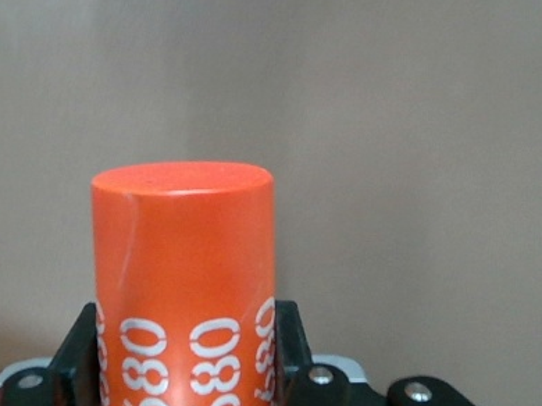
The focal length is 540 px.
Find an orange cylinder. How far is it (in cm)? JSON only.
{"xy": [182, 228], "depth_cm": 11.5}
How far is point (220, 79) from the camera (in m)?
0.250
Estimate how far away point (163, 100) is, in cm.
25.0
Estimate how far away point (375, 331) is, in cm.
26.6
